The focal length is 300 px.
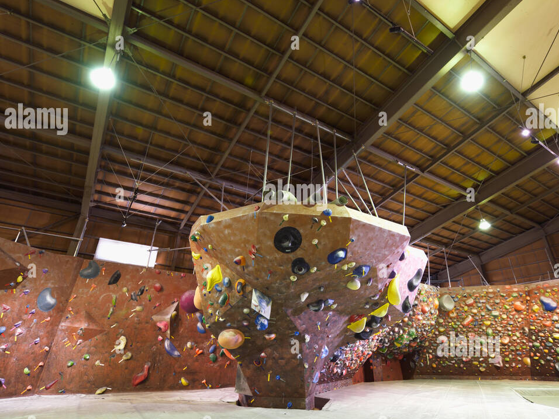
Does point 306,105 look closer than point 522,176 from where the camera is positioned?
Yes

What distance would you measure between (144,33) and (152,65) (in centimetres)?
91

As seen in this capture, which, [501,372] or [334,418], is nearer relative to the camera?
[334,418]

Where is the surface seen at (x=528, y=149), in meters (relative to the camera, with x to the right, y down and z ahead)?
(10.17, -2.43, 11.58)

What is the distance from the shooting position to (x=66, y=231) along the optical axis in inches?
623

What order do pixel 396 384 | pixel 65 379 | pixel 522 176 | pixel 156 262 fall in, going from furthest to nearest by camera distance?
pixel 156 262, pixel 522 176, pixel 396 384, pixel 65 379

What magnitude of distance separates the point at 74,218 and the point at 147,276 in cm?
940

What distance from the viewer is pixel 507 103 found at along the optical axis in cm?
983

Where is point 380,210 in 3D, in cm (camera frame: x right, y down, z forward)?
(533, 9, 1514)

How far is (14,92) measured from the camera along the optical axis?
10.0 metres

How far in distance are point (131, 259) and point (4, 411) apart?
1213 cm

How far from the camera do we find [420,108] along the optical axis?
992 cm

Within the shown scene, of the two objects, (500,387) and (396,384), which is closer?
(500,387)

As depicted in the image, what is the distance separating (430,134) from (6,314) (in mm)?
13494

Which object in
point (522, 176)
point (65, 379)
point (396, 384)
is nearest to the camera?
point (65, 379)

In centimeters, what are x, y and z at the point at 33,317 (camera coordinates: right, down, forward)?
(-597, 266, 747)

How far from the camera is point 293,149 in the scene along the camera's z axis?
11446 millimetres

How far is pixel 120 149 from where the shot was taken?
11.4 meters

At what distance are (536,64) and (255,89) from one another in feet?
27.8

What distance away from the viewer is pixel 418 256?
266 inches

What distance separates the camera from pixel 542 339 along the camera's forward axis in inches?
389

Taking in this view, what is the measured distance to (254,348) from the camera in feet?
19.6

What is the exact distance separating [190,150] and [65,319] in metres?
6.69
